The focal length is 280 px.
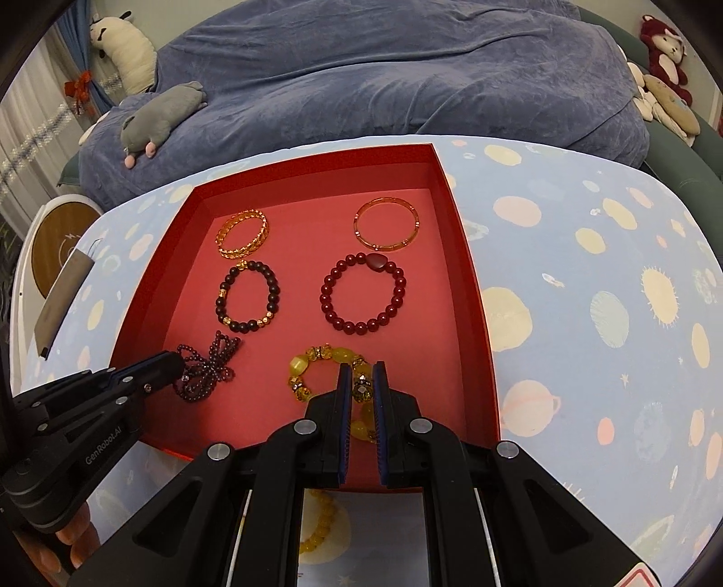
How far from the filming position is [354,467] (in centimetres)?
13.6

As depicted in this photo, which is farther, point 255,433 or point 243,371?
point 243,371

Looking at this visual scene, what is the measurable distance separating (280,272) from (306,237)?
0.130 feet

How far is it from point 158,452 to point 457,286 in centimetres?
24.9

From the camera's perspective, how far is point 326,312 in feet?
0.612

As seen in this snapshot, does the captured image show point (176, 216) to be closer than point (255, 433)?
No

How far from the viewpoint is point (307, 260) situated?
217 millimetres

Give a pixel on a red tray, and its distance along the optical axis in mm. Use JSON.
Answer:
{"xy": [470, 289], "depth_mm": 137}

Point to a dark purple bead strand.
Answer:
(208,368)

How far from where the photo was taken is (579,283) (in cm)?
17.2

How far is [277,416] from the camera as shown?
0.516ft

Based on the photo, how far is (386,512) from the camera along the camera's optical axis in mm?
123

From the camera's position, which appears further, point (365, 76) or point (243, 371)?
point (365, 76)

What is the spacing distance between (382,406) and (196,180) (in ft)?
1.419

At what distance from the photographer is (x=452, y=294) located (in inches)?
7.07

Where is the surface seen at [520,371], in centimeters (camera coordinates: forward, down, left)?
(14.9, 4.1, -9.7)

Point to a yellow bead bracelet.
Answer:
(316, 364)

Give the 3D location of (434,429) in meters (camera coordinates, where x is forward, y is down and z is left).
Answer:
(0.076, 0.037, -0.021)

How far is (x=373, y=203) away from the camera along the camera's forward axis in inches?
9.37

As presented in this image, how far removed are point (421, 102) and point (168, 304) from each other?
716 mm

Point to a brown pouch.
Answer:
(61, 300)

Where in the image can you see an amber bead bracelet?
(319, 528)
